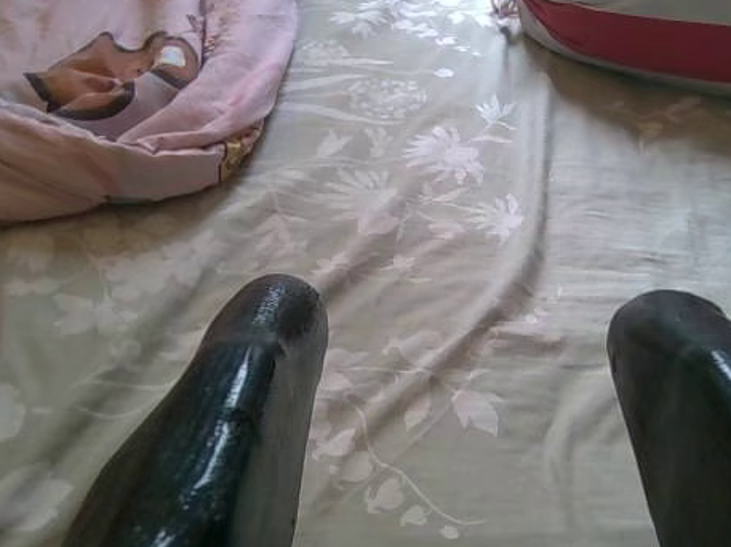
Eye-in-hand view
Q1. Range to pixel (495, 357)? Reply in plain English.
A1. Relative to the camera, pixel (495, 357) sits at a depth of 468 millimeters.

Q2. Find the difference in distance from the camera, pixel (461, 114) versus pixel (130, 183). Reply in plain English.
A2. With pixel (130, 183) set to zero depth, pixel (461, 114) sits at 163 millimeters.

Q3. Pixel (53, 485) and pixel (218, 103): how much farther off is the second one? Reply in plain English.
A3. In this image, pixel (218, 103) is behind pixel (53, 485) by roughly 208 millimeters.

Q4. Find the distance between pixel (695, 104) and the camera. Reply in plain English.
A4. The distance between the lens and pixel (695, 104) is 732 millimeters.

